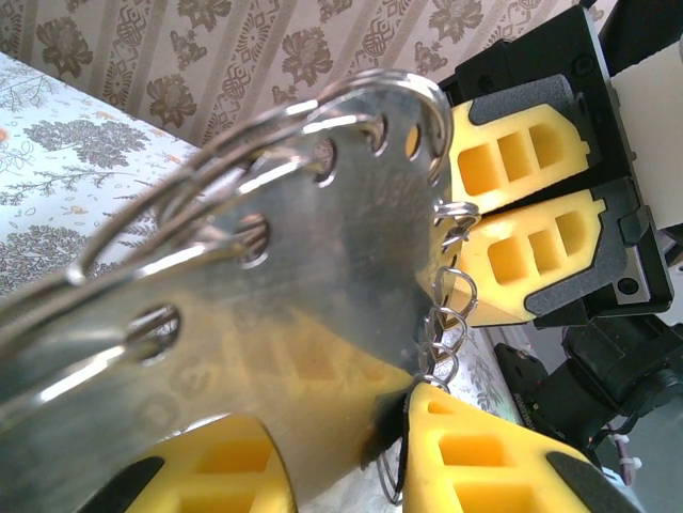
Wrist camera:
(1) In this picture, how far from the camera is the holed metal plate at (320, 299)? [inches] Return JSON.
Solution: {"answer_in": 2.6}
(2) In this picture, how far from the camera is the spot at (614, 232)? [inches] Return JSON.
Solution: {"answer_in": 4.3}
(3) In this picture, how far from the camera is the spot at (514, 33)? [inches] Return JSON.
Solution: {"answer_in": 20.5}
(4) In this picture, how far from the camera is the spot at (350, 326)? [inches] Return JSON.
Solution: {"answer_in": 2.8}
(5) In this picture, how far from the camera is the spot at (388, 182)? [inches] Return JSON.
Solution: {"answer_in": 2.7}
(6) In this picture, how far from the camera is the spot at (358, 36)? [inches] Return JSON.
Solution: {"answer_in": 20.6}
